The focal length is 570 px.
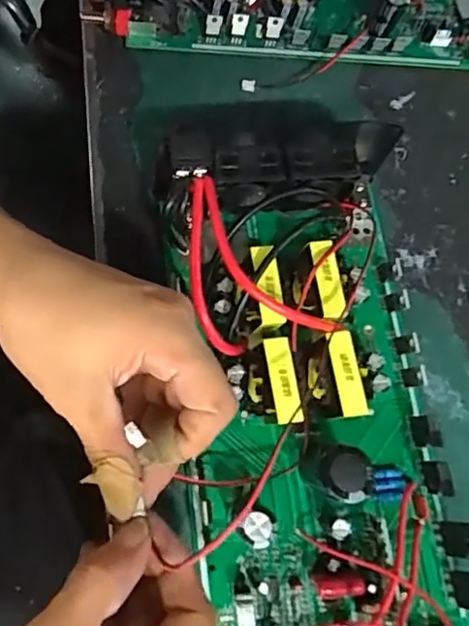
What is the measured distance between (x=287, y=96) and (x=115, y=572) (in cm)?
30.2

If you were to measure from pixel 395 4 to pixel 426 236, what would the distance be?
0.505 ft

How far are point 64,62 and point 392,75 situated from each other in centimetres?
93.0

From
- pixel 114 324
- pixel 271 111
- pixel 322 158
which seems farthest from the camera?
pixel 271 111

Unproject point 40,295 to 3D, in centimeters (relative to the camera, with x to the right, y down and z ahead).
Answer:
(-8.2, -0.9, 22.9)

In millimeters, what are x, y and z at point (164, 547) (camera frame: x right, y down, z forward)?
(-31, 93, 246)

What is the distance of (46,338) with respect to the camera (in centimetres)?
23.0

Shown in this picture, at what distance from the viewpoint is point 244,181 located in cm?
30.4

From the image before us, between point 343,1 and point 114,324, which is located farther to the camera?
point 343,1

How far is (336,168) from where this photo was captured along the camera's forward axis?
31.1 centimetres

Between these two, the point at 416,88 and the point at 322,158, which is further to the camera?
the point at 416,88

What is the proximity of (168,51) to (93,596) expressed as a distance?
1.050 feet

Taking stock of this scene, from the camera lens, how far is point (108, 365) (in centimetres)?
23.2

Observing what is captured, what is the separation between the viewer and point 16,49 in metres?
1.142

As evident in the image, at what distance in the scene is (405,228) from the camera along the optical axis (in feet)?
1.201

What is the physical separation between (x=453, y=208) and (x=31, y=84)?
1.023 meters

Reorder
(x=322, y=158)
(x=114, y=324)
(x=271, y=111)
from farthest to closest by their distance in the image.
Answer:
(x=271, y=111) > (x=322, y=158) > (x=114, y=324)

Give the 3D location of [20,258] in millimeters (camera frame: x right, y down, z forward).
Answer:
(-93, -25, 235)

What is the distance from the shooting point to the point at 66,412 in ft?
0.795

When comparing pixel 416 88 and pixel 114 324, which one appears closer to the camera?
pixel 114 324

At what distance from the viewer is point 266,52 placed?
0.380 meters

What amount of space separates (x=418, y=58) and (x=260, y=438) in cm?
28.0

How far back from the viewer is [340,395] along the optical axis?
29.6 centimetres
